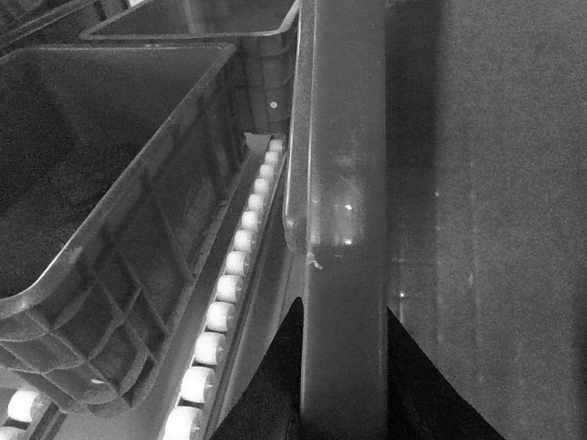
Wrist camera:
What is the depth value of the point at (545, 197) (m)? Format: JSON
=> {"estimate_m": 0.220}
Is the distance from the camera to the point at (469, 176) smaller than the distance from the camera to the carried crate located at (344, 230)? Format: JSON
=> {"estimate": false}
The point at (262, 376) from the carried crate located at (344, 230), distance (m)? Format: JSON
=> {"estimate_m": 0.032}
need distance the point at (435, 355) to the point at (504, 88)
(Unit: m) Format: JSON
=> {"estimate_m": 0.175}
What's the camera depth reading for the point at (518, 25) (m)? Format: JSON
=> {"estimate_m": 0.254}
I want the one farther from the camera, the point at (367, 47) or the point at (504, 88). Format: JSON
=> {"estimate": "point at (504, 88)"}
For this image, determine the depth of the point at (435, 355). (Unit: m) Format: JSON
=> {"estimate_m": 0.205}
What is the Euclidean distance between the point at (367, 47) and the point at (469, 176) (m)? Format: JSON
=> {"estimate_m": 0.170}
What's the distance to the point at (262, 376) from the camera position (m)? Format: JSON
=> {"estimate_m": 0.070}
